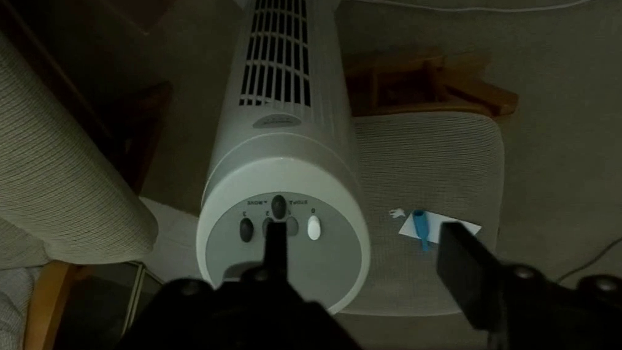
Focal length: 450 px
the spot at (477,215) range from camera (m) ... 0.858
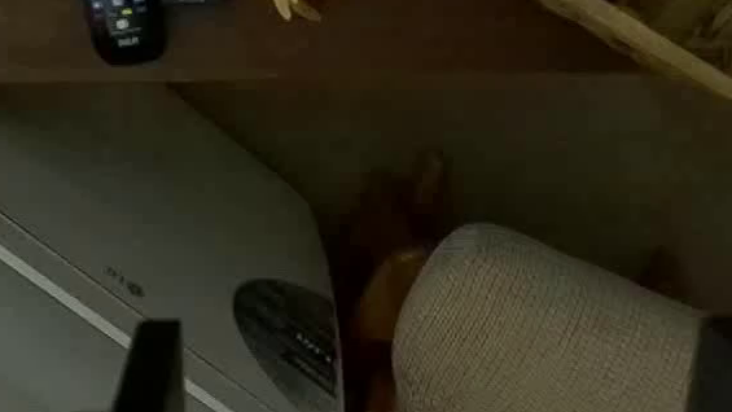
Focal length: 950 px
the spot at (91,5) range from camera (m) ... 0.645
